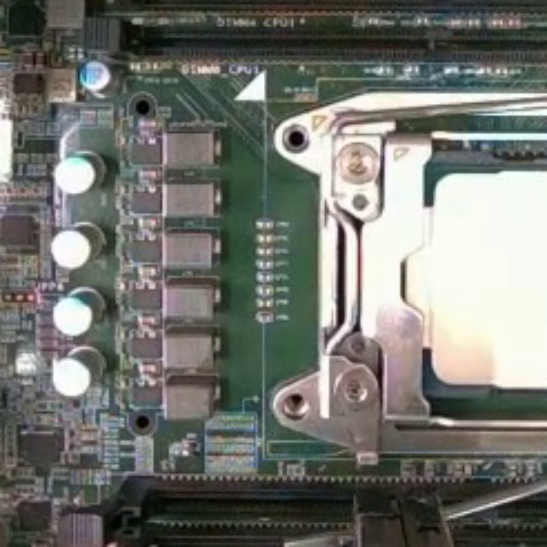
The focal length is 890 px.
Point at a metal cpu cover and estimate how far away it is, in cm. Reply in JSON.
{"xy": [543, 252], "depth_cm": 17.5}
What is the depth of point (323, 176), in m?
0.179
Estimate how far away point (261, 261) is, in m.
0.184
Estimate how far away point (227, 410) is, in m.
0.185
